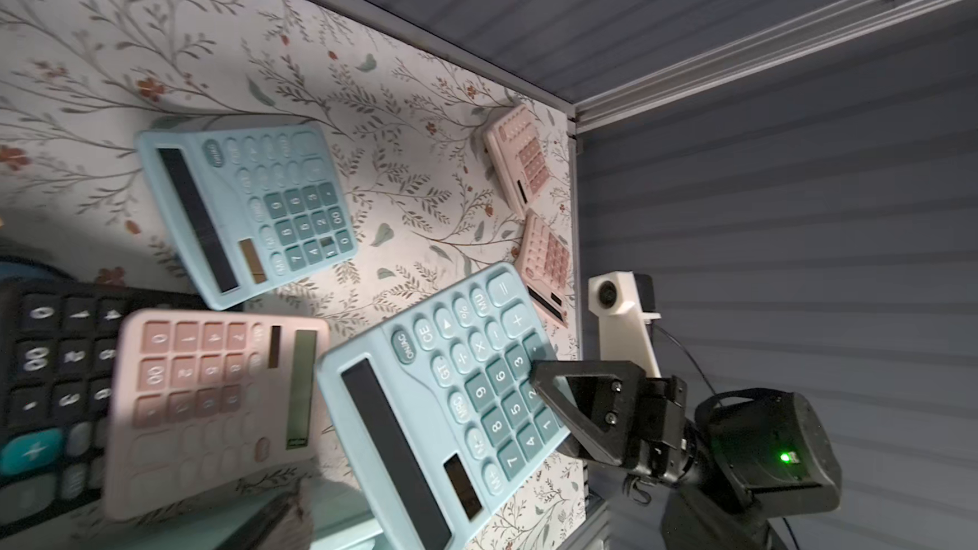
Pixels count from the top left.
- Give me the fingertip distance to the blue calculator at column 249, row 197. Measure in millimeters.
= 304
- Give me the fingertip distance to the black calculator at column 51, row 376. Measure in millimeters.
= 243
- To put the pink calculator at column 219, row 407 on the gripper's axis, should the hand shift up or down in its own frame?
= down
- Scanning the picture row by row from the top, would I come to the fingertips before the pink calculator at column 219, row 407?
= no
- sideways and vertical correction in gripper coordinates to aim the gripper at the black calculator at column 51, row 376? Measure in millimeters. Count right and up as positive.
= (-222, -34)
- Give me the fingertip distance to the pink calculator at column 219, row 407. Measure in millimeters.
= 261
